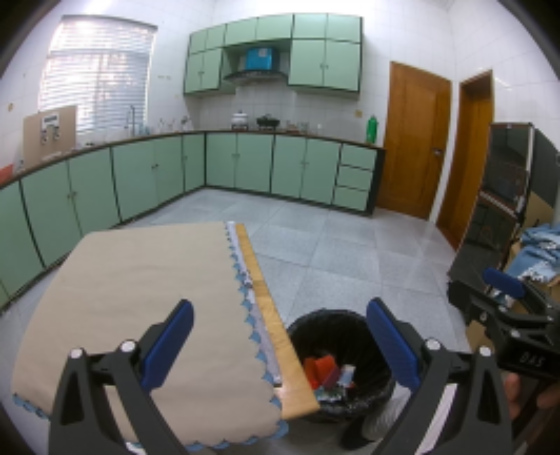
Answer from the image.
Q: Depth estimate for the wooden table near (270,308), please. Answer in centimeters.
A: 38
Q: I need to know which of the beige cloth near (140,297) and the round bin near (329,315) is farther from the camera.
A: round bin
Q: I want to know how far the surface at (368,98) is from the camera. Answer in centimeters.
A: 205
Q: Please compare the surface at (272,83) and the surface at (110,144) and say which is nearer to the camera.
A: surface at (110,144)
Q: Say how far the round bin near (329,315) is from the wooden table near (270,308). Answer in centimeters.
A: 31
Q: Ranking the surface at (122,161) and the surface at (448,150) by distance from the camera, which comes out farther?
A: surface at (448,150)
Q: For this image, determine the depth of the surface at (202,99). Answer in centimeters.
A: 265
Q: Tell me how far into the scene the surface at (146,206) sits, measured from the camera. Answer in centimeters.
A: 181
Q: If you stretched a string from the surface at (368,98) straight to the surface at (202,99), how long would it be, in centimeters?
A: 240
